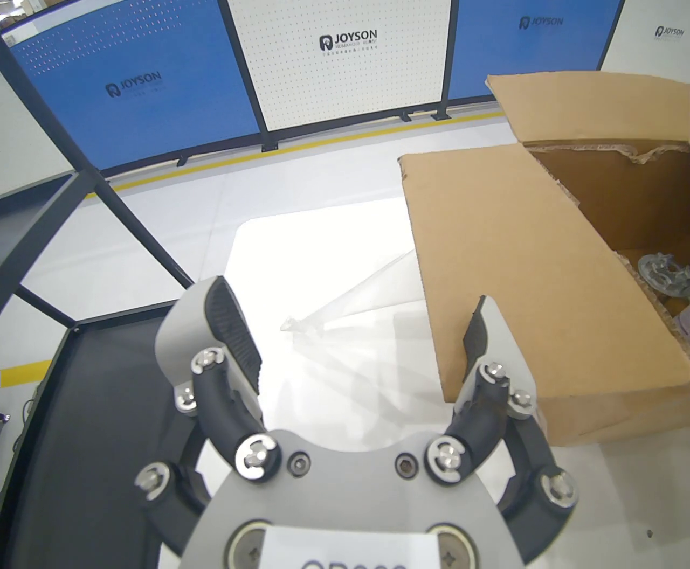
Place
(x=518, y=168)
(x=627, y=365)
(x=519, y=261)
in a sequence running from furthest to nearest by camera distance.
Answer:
(x=518, y=168) > (x=519, y=261) > (x=627, y=365)

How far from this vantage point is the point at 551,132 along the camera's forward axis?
238 mm

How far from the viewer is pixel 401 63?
71.51 inches

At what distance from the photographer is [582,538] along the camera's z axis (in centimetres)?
17.2

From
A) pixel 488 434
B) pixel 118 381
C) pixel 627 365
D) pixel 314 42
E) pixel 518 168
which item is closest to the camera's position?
pixel 488 434

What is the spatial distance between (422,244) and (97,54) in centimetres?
248.0

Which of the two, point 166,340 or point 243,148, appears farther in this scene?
point 243,148

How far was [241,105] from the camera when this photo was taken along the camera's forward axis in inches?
70.94

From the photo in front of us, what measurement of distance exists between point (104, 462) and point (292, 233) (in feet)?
1.78

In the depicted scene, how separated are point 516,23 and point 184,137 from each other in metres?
2.60

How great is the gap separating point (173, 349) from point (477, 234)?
167 mm

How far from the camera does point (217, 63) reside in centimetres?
158.8

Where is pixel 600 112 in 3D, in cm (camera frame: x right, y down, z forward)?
(26.6, -18.4, 24.7)

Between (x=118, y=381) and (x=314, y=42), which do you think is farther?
(x=314, y=42)

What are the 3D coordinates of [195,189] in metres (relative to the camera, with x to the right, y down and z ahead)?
(-1.096, -0.667, 1.763)

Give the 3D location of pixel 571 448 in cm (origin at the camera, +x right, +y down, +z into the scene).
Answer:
(19.5, 14.5, 21.2)

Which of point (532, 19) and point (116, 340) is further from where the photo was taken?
point (532, 19)

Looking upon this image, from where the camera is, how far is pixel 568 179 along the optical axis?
0.863 ft

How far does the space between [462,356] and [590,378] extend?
0.06m

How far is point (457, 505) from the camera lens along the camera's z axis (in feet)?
0.18

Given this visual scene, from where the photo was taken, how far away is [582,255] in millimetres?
145

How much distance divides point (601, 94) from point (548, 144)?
0.13 metres

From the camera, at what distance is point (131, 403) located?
0.49 m
